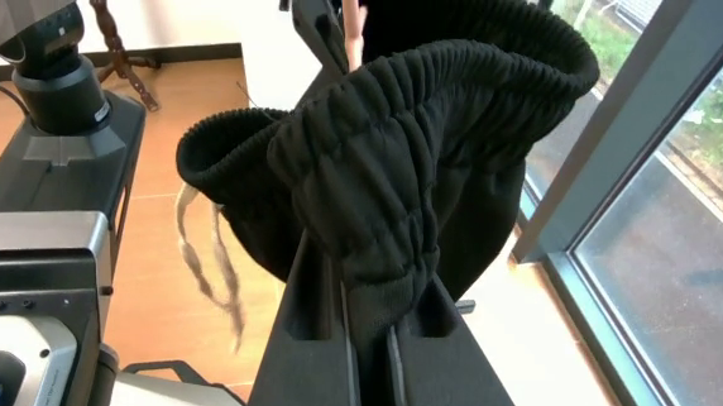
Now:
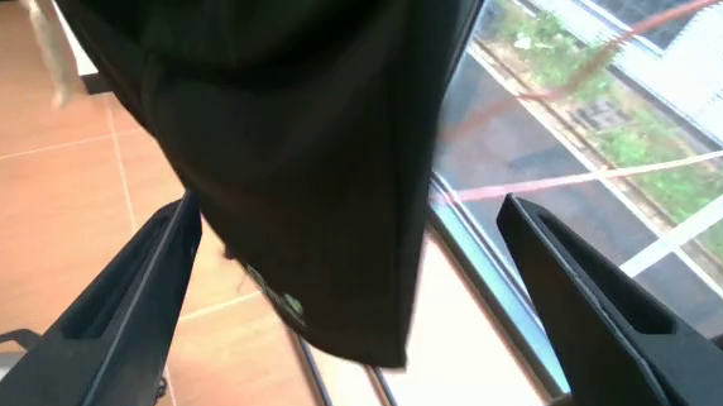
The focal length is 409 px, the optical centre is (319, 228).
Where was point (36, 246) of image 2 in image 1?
[194, 277]
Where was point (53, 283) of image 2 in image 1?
[204, 316]
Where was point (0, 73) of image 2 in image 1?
[188, 120]
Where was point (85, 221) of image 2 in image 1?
[237, 263]
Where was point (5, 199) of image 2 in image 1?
[177, 231]
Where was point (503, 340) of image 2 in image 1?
out of view
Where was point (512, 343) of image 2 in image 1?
out of view
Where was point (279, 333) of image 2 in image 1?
out of view
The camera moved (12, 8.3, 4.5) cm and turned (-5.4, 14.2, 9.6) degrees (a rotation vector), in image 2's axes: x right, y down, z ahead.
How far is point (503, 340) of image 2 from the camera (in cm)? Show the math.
Match in image 1: out of view, so can't triangulate
Estimated depth ≈ 126.3 cm
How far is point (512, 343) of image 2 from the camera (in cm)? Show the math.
Match in image 1: out of view, so can't triangulate
Estimated depth ≈ 126.4 cm
